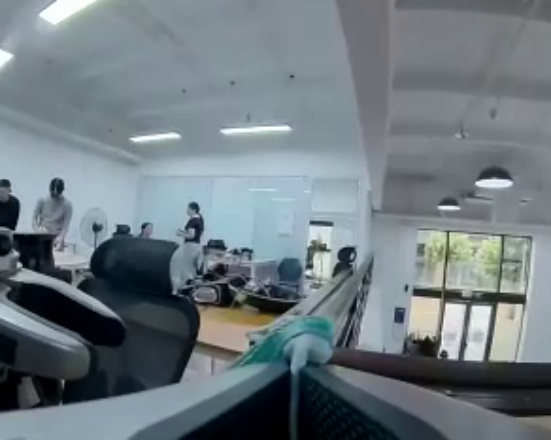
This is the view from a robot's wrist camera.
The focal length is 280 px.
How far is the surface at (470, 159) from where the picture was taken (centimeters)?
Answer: Its depth is about 554.6 centimeters.
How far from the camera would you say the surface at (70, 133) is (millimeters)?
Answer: Its depth is about 5216 millimeters.
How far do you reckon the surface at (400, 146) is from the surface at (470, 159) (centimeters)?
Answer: About 173.1 centimeters.
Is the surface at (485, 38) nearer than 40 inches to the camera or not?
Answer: Nope
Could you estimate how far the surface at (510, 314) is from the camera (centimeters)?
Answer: The camera is 562.2 centimeters from the surface at (510, 314).
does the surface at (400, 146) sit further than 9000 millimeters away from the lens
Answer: Nope
